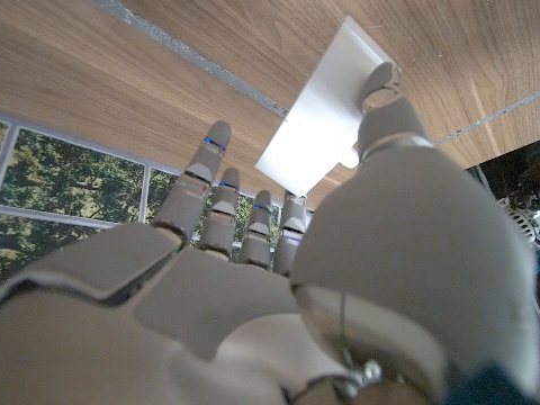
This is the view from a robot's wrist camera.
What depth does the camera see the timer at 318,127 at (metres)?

roughly 0.140 m

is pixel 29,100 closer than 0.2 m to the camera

no

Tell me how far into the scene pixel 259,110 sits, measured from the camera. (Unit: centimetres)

roughly 44.4 cm

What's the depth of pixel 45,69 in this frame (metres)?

roughly 0.343 m

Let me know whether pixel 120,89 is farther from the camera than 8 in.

yes

